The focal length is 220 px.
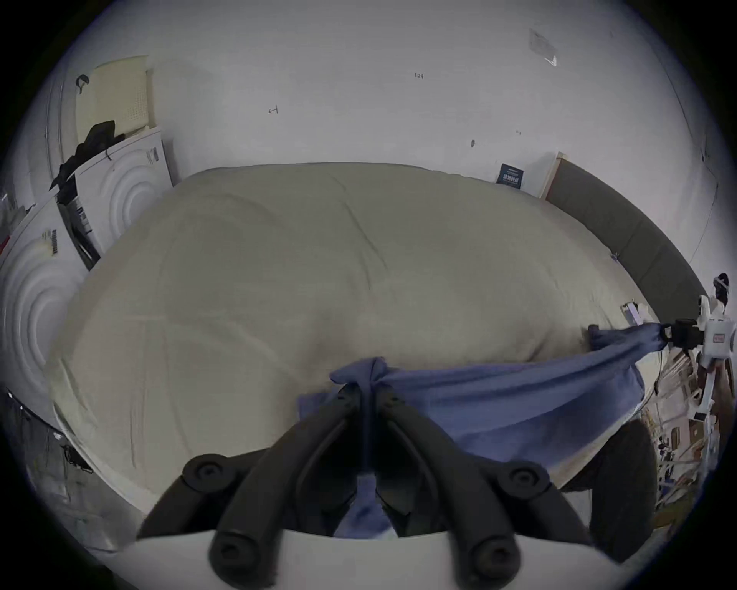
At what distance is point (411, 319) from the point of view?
0.281m

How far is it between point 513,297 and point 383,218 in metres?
0.309

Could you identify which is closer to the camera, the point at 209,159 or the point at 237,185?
the point at 237,185

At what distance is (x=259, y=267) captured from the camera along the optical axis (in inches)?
12.67

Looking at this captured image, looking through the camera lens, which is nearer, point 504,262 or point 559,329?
point 559,329

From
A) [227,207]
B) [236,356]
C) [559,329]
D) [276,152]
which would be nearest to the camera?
[236,356]

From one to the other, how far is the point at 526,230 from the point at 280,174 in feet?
2.839

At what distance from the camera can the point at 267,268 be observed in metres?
0.322

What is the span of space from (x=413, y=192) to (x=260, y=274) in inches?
20.06

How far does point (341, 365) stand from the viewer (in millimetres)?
231

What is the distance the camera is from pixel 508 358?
25.0 centimetres

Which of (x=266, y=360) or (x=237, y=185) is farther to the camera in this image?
(x=237, y=185)

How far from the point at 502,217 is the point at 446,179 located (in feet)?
1.122

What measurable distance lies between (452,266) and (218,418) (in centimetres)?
41.0

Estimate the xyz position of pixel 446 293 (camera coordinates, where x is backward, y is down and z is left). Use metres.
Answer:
(-0.321, -0.004, -0.118)

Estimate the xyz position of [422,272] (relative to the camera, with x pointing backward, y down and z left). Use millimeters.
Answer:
(-347, -39, -88)

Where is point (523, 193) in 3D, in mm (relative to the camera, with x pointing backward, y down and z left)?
(-929, -574, -865)

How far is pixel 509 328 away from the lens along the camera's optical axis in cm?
28.5

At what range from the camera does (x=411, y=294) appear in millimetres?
311

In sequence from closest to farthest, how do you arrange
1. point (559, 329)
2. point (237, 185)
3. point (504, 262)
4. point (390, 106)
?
point (559, 329) → point (504, 262) → point (237, 185) → point (390, 106)

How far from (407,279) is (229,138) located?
3.675ft

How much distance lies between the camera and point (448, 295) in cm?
31.7

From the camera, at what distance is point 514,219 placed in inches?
23.28
